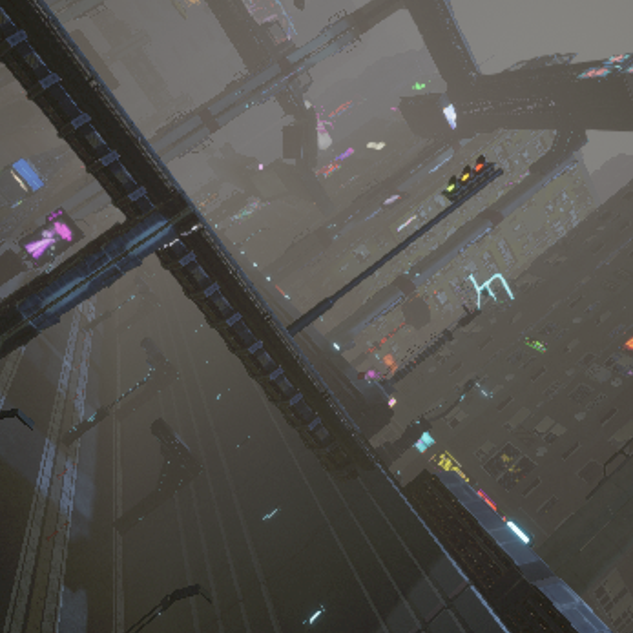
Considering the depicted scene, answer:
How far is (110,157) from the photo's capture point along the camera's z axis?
1775 cm

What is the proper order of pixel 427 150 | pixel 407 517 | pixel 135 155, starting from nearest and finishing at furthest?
pixel 135 155, pixel 407 517, pixel 427 150

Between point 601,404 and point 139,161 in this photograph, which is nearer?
point 139,161

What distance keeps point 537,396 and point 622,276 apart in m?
10.4

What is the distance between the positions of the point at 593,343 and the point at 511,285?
30.1 ft

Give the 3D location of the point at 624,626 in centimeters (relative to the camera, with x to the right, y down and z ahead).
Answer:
(1709, 1680, 3355)

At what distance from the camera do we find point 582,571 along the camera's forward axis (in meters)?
21.1

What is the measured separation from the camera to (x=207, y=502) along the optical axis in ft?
95.2

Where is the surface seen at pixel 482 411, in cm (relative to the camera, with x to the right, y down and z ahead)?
(1063, 578, 3749)

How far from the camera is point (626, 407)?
108 ft

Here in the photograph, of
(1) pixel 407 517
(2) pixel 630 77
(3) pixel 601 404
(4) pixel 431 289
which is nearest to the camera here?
(1) pixel 407 517

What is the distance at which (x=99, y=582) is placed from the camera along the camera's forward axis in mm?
26329

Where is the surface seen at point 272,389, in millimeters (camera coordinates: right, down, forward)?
(-1550, 2542, 22277)

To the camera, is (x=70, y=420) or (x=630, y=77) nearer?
(x=70, y=420)

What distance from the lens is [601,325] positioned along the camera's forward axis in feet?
127

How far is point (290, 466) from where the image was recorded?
27497mm

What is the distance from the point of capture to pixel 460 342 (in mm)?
44102

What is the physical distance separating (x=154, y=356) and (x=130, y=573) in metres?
15.6

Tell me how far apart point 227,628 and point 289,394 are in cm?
837

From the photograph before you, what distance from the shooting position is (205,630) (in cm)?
2329

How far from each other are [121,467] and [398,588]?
2197cm

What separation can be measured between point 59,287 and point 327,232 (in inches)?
1699

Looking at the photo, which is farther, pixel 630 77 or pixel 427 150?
pixel 427 150
